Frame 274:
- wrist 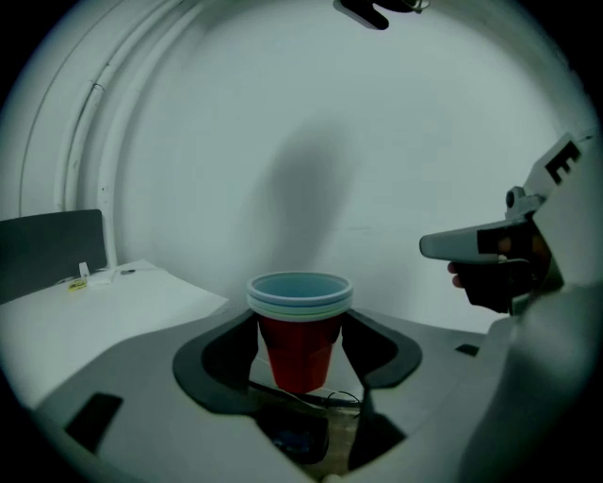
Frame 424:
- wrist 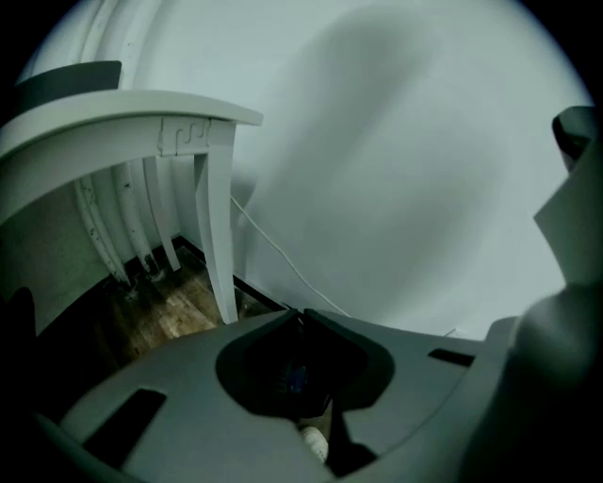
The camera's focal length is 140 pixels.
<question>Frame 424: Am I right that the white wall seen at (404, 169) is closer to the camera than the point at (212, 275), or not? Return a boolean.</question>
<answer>True</answer>
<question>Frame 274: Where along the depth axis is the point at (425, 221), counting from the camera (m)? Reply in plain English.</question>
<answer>It's 0.319 metres away.</answer>
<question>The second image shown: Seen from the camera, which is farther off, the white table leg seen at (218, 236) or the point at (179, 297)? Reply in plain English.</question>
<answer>Probably the point at (179, 297).</answer>
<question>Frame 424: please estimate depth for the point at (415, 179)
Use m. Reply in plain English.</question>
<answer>About 0.239 metres.</answer>
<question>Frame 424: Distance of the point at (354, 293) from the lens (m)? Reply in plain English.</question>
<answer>I'd estimate 0.443 metres.</answer>
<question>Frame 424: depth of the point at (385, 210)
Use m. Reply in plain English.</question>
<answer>Its depth is about 0.297 metres.</answer>
